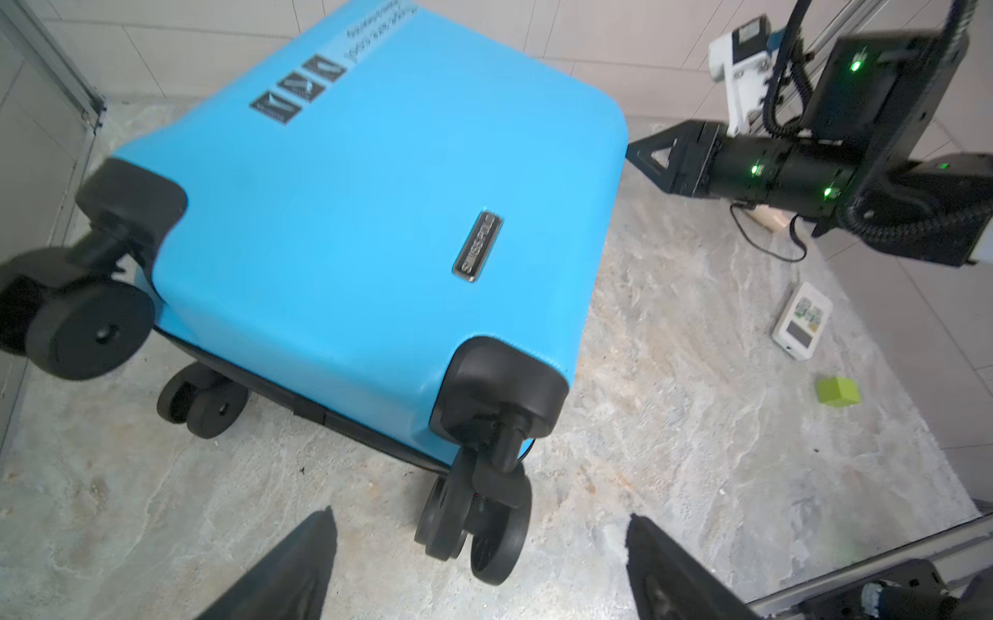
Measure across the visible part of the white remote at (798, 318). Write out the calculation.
True size ≈ 6.4 cm
Opposite edges: (784, 311), (823, 331)
Apparent size = √((823 - 784)² + (331 - 311)²) = 44 px
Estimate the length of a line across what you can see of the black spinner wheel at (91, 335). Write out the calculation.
True size ≈ 5.0 cm
Opposite edges: (75, 287), (104, 373)
Apparent size = √((104 - 75)² + (373 - 287)²) = 91 px
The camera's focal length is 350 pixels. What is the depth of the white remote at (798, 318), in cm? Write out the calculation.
Depth = focal length × true size / apparent size = 350 × 6.4 / 44 = 50.9 cm
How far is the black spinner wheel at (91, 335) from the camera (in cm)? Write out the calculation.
Depth = focal length × true size / apparent size = 350 × 5.0 / 91 = 19.2 cm
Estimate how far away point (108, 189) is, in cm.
18.2
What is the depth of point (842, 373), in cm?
53.0
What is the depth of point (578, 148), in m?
0.27
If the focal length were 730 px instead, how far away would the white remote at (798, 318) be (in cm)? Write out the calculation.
Depth = focal length × true size / apparent size = 730 × 6.4 / 44 = 106.2 cm
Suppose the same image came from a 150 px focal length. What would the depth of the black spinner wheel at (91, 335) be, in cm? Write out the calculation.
Depth = focal length × true size / apparent size = 150 × 5.0 / 91 = 8.2 cm
